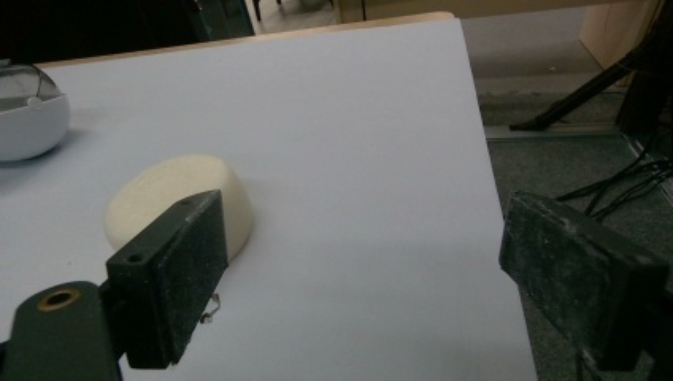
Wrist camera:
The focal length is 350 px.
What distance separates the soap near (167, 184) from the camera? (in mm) 165mm
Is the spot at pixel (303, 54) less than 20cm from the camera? no
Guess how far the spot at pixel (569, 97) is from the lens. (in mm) 1068mm
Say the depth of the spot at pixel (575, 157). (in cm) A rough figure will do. 103cm
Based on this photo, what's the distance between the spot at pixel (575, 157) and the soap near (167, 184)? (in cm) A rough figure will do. 118cm
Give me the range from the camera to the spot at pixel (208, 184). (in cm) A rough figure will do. 16cm
